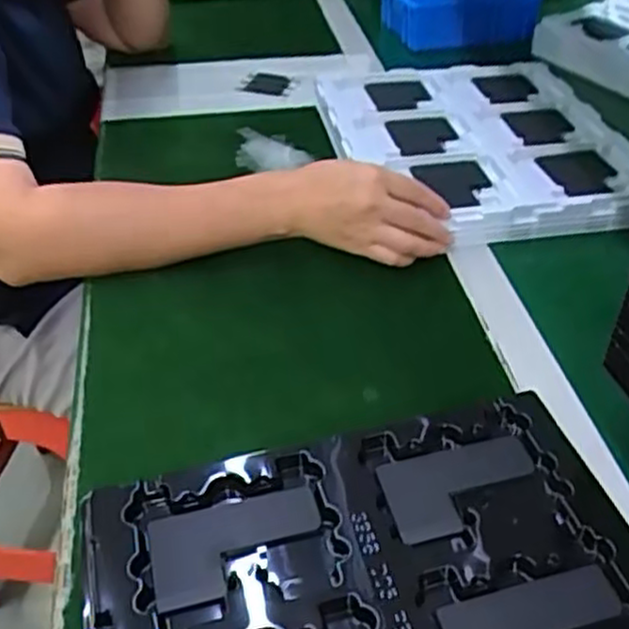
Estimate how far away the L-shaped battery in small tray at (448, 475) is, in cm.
45.1
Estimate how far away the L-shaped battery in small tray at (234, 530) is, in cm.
41.8
